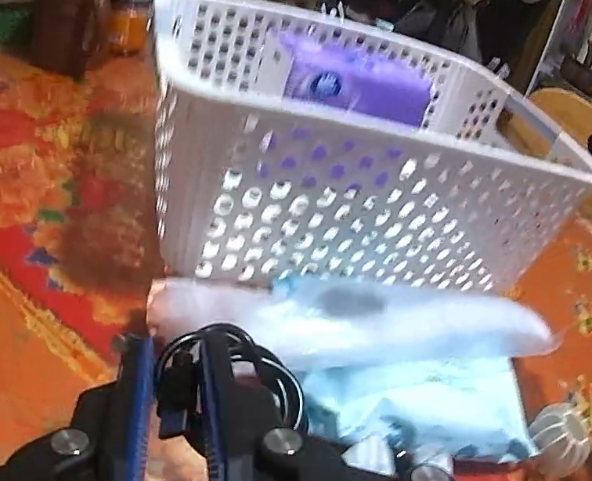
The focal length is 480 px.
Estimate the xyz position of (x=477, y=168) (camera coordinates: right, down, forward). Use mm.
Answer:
(95, -35, 236)

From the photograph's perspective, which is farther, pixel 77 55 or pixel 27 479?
pixel 77 55

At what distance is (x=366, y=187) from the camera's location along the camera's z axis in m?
0.230

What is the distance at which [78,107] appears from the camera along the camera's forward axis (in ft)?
1.275

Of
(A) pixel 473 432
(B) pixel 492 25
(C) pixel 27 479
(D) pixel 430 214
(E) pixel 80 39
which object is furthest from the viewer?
(B) pixel 492 25

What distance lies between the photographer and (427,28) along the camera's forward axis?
103.6 centimetres

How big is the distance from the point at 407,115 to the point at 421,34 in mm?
828

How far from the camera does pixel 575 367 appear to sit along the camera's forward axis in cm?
33.1

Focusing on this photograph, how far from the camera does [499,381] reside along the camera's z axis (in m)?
0.249

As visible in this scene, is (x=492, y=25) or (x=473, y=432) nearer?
(x=473, y=432)

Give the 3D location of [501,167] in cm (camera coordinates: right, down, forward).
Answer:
(11.2, -3.7, 24.1)

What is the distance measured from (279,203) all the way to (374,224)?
5.5cm

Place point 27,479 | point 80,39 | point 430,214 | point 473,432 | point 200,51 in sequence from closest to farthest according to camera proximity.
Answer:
point 27,479 < point 473,432 < point 430,214 < point 200,51 < point 80,39

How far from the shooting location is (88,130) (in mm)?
364

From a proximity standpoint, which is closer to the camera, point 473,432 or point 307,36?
point 473,432

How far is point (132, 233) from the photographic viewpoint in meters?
0.289

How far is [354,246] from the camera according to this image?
26.0 cm

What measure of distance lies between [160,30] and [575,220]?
561 mm

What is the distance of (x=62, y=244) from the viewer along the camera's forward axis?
261 millimetres

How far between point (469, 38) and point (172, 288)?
969 millimetres

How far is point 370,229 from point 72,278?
164 millimetres

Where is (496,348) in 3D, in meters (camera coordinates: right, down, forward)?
(0.122, 0.062, 0.266)

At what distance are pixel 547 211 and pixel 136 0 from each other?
46.3 cm
